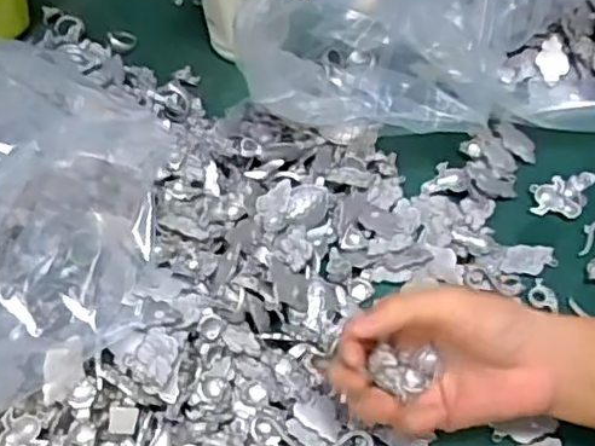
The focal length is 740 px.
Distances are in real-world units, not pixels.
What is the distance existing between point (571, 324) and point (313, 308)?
16.0cm

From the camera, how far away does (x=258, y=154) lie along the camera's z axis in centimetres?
51.1

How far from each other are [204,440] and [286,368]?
6.7 cm

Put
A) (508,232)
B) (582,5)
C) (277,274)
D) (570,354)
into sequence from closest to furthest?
(570,354) < (277,274) < (508,232) < (582,5)

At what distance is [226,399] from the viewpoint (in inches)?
16.77

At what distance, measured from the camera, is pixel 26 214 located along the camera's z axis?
441mm

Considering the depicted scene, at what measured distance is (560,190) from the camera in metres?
0.517

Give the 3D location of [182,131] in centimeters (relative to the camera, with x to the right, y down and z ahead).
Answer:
(-8.7, -6.9, 56.2)

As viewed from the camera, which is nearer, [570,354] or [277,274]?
[570,354]

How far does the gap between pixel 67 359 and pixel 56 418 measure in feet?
0.108

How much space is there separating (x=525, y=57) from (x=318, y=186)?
8.00 inches

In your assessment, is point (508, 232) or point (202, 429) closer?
point (202, 429)

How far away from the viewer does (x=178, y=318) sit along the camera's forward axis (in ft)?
1.389

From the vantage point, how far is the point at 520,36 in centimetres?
59.0

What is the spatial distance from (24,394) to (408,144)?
12.20 inches

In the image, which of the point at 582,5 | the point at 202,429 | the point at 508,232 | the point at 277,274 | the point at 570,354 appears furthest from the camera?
the point at 582,5

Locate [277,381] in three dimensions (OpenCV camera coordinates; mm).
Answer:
(-12, 94, 436)

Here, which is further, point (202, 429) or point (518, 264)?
point (518, 264)

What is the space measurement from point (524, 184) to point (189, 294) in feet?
0.815

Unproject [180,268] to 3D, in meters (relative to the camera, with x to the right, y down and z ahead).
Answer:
(-0.072, 0.028, 0.454)

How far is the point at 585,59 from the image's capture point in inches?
22.56

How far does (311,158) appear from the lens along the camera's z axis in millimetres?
539

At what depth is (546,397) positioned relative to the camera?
0.374m
